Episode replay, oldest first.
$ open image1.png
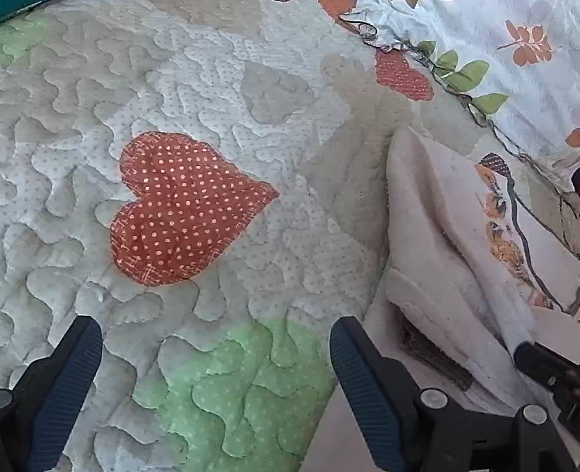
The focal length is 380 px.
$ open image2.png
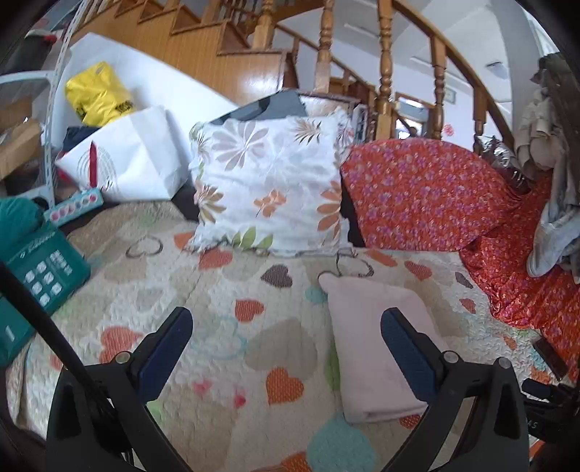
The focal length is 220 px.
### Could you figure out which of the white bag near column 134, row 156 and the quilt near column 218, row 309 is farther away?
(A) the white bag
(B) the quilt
(A)

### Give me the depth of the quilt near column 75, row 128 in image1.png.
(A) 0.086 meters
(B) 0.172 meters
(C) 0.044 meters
(B)

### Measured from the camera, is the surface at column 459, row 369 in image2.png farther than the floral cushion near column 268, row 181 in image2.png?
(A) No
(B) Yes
(A)

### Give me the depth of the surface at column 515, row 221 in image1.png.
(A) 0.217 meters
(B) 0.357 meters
(B)

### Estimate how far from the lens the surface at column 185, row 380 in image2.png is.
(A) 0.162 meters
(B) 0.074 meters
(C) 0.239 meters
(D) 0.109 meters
(C)

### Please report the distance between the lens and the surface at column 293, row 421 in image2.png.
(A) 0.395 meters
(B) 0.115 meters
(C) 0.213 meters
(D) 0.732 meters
(C)

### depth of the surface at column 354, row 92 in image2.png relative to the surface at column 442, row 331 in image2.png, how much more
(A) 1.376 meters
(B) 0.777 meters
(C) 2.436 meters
(A)

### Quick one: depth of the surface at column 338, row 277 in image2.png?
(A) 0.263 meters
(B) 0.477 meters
(B)

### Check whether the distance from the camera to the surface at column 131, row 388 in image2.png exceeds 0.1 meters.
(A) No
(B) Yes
(A)

